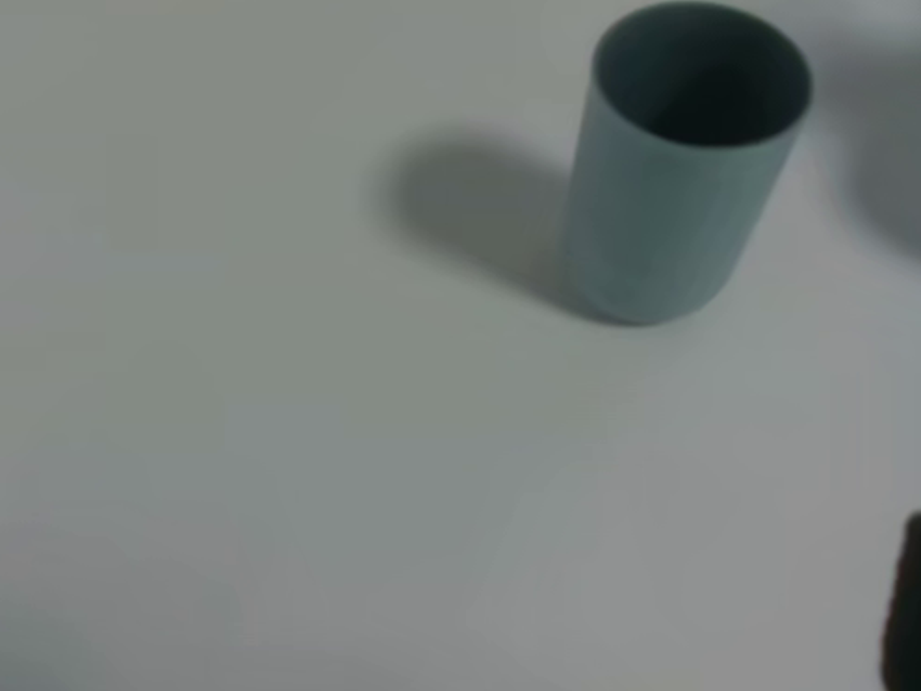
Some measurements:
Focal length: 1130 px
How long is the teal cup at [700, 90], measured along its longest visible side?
4.4 inches
